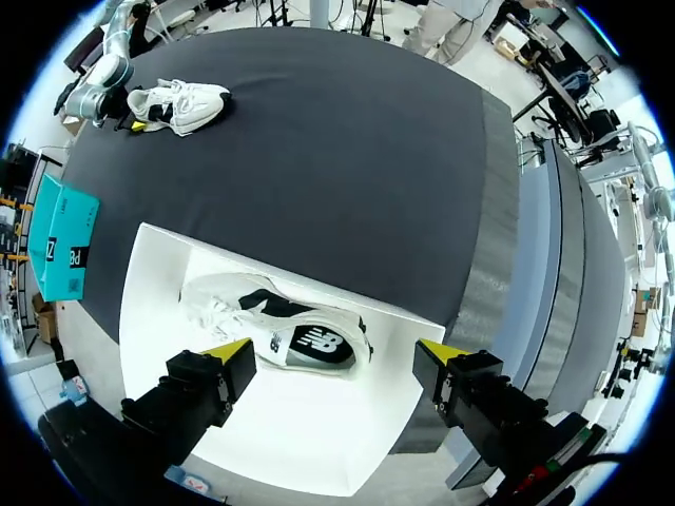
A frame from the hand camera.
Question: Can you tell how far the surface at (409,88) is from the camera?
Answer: approximately 38.1 centimeters

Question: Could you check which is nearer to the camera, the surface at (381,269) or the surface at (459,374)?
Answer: the surface at (459,374)

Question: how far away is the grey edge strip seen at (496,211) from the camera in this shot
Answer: approximately 37.7 centimeters

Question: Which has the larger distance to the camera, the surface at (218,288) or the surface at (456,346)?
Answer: the surface at (456,346)

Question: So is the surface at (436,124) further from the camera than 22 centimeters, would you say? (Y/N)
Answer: Y

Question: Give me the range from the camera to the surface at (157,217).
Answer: approximately 33.0 centimeters

